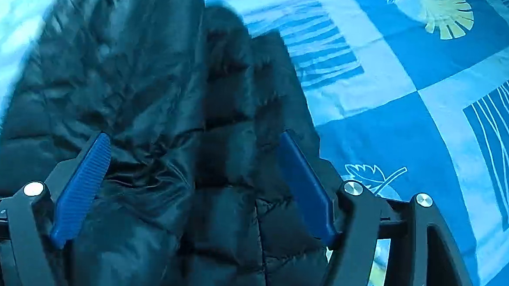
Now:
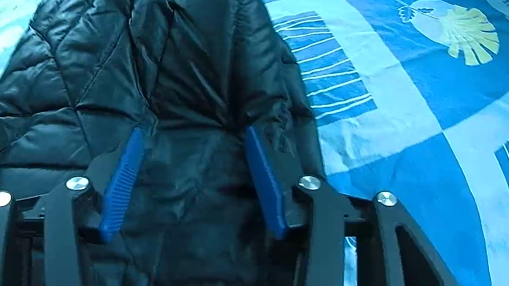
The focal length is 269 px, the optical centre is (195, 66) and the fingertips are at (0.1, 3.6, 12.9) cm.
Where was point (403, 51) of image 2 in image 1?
[386, 27]
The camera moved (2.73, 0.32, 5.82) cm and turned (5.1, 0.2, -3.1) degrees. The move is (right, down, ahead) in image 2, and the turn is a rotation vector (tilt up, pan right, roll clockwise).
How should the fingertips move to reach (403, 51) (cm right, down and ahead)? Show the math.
In image 1: (386, 27)
Lens distortion: noticeable, but triangulation still works here
Corrected for the turn = (386, 27) rotated by (-5.1, -0.2, 3.1) degrees = (384, 61)
Shift in x = 384 - 403 = -19 px
Pixels from centre = 384 - 195 = 189 px
Depth = (focal length * move right - pixels from centre * move ahead) / shift = (269 * 2.73 - 189 * 5.82) / (-19) = (734.37 - 1099.98) / (-19) = -365.61 / (-19) = 19.2 cm
Right of the camera ~ 19.1 cm
Down from the camera ~ -1.4 cm
Offset = (right, down, depth) - fingertips = (19.1, -1.4, 19.2) - (0.1, 3.6, 12.9) = (19.0, -5.0, 6.3) cm
Would the fingertips close on that exact spot? no
